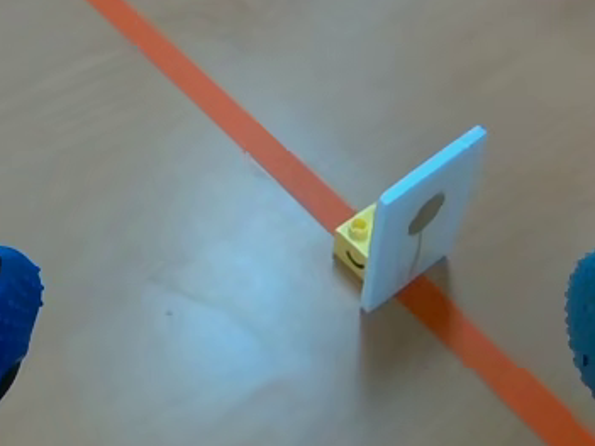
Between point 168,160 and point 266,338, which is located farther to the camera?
point 168,160

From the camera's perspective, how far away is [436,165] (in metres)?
0.261

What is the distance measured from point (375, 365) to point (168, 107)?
185 mm

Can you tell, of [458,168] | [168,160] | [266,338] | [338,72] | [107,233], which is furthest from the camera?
[338,72]

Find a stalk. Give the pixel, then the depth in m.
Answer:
(417,246), 0.297 m

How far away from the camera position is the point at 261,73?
395 mm

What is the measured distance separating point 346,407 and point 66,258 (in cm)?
14.9

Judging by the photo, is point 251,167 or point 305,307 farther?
point 251,167

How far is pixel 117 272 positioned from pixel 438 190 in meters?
0.151

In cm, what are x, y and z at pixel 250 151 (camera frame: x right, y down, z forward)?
(-2.6, -3.8, 35.9)

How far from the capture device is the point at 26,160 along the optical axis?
347mm

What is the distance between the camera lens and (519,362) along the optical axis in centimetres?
29.9

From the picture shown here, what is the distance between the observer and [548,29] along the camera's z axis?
0.434 metres

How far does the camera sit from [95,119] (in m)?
0.367

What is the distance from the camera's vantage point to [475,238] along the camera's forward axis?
1.105 feet

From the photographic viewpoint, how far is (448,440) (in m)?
0.277

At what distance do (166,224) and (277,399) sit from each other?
104mm

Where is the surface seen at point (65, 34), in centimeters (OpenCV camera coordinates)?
(-14.3, -11.6, 40.5)
